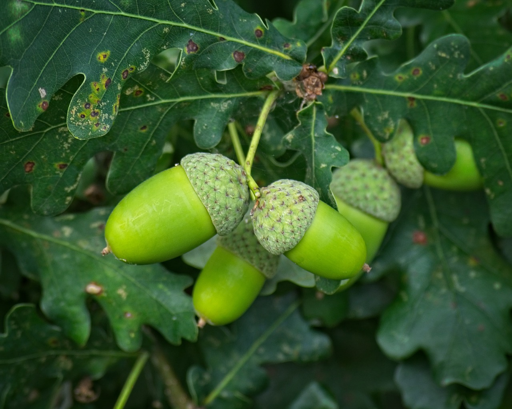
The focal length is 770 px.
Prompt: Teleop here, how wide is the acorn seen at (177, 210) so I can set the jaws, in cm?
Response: Something like 1.5 cm.

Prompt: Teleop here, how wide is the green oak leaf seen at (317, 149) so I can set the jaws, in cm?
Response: Something like 1.1 cm.

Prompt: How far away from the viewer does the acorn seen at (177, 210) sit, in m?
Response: The acorn seen at (177, 210) sits about 0.143 m away.

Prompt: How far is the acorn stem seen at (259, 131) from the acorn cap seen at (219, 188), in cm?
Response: 1.8 cm

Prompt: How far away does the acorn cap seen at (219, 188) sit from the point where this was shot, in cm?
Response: Close to 14.6 cm.

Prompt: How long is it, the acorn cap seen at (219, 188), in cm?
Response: Best guess, 1.6 cm.

